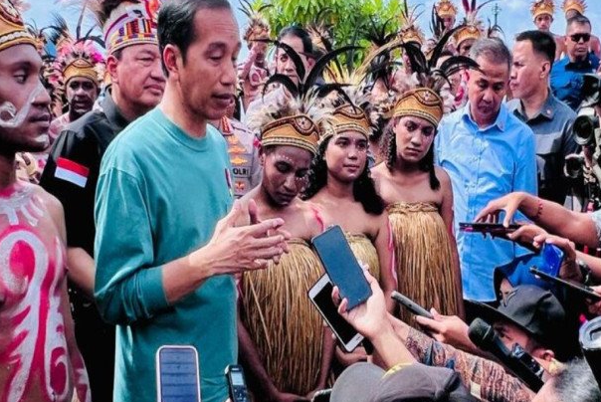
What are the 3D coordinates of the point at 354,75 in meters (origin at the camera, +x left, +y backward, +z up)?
(-0.36, -4.94, 0.84)

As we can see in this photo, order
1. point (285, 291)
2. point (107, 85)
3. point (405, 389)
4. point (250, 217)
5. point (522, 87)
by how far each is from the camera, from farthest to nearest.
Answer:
1. point (522, 87)
2. point (107, 85)
3. point (285, 291)
4. point (250, 217)
5. point (405, 389)

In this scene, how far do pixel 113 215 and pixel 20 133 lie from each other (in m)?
0.36

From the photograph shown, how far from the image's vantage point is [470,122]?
5.08 meters

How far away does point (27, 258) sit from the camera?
218cm

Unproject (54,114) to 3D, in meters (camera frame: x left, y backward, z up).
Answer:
(2.76, -8.46, 0.97)

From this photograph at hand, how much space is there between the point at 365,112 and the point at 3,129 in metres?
2.65

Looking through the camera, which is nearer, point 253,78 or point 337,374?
point 337,374

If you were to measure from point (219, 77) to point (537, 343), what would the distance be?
5.50 feet

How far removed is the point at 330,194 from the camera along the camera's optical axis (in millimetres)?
4132

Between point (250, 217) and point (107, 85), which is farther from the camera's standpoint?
point (107, 85)

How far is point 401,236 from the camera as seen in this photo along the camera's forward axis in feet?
14.2

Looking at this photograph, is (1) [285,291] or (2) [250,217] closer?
(2) [250,217]

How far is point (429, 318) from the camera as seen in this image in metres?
2.94

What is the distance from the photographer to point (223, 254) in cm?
224

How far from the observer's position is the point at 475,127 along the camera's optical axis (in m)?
5.05

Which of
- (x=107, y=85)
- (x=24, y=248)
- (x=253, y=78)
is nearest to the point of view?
(x=24, y=248)

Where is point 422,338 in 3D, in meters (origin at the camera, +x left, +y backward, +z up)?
(-0.46, -2.79, -0.52)

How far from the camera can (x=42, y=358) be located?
2.21m

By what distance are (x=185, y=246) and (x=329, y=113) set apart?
6.02 feet

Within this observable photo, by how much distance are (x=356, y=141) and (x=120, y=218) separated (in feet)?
6.77

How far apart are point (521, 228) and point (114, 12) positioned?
215 cm

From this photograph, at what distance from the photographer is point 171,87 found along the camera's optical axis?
8.41 ft
